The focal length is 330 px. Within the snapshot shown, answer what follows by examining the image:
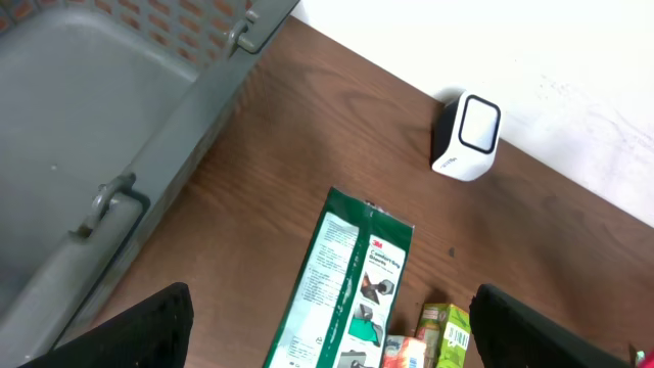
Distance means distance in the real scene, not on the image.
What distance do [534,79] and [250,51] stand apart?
534mm

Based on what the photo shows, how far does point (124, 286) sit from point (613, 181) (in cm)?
86.7

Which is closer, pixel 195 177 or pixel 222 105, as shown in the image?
pixel 222 105

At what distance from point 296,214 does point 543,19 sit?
430 mm

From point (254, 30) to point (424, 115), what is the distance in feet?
1.59

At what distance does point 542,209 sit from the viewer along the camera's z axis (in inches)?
24.87

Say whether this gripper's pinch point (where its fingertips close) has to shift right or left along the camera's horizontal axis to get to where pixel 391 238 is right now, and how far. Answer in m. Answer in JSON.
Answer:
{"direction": "right", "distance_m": 0.090}

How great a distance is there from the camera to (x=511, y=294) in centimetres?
53.2

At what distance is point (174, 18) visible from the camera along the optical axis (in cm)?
35.7

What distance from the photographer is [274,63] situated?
1.672 ft

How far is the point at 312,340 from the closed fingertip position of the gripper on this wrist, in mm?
318

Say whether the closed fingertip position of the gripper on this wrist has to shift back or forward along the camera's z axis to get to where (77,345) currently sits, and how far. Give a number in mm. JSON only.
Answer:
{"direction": "back", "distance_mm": 35}

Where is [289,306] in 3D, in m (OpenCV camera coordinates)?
(-0.047, 0.144, 0.392)

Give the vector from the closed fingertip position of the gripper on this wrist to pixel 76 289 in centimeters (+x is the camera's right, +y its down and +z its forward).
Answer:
(-7.8, -0.1, 0.8)

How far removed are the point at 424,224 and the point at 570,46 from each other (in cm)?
33.1

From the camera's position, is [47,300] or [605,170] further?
[605,170]

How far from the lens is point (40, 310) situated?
98 millimetres

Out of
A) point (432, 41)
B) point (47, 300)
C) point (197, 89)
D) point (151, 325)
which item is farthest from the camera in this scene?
point (432, 41)

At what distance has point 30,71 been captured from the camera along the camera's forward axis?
356 mm

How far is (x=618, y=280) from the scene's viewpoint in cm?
64.6

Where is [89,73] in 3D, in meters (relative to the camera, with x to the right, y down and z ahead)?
(-0.276, -0.128, 0.377)

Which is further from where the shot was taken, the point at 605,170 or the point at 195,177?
the point at 605,170

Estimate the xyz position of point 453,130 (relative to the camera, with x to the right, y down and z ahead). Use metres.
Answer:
(0.192, -0.084, 0.514)

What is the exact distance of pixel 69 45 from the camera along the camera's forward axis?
379 mm

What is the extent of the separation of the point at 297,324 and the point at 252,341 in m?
0.05

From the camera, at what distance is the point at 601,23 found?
43.7 cm

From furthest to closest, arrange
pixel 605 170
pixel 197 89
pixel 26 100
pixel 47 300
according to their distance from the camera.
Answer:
pixel 605 170 → pixel 26 100 → pixel 197 89 → pixel 47 300
